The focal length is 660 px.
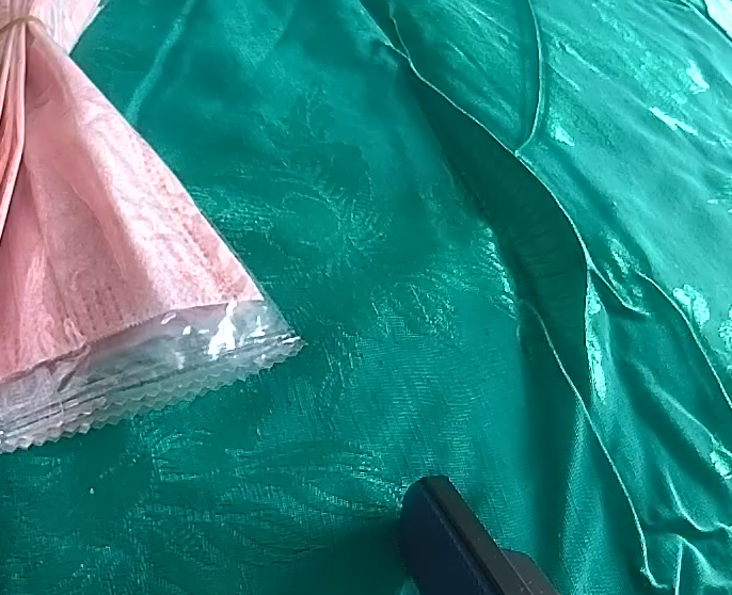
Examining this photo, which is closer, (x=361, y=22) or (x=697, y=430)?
(x=697, y=430)

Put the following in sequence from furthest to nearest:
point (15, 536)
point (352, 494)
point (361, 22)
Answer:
1. point (361, 22)
2. point (352, 494)
3. point (15, 536)

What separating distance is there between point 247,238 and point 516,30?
178 millimetres

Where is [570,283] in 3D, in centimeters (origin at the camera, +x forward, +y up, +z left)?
(16.9, 0.4, -5.5)

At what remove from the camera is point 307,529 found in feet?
0.389

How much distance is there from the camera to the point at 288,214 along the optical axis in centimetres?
16.8

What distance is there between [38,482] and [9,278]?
40 mm

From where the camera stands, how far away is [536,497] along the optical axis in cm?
13.3

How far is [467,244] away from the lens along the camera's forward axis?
0.574ft

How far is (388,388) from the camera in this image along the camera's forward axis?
0.142 meters

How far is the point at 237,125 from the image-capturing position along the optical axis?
7.45 inches

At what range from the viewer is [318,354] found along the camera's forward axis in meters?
0.144

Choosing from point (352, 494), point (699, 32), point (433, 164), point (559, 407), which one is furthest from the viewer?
point (699, 32)

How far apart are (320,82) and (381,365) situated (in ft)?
0.357

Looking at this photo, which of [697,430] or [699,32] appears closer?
[697,430]

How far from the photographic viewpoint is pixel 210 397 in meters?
0.131

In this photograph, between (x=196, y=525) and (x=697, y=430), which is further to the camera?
(x=697, y=430)

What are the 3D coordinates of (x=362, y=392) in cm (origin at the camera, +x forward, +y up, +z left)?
(14.0, -2.0, 0.0)

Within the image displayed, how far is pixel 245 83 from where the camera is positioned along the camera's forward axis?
204 millimetres

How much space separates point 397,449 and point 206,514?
0.135 feet

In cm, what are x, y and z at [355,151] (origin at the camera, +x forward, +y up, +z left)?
(19.0, 4.2, 0.2)

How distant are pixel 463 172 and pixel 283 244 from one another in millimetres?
64

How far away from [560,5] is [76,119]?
0.263 m
